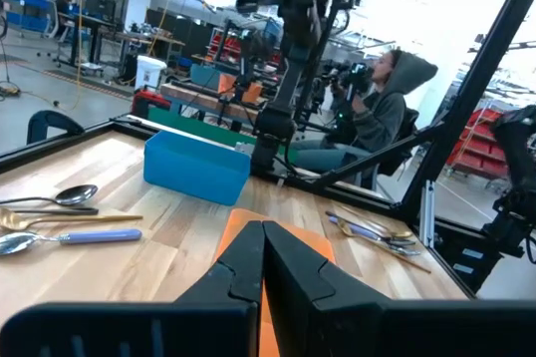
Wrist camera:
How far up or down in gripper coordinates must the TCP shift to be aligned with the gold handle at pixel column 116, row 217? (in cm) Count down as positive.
13.9
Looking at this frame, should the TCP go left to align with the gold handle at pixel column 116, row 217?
yep
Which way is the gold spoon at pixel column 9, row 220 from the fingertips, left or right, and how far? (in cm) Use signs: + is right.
-25.5
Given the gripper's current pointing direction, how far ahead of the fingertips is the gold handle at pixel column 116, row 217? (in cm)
29.0
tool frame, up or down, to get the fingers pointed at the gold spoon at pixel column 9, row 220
down
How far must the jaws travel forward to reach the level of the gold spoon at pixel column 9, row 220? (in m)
0.214
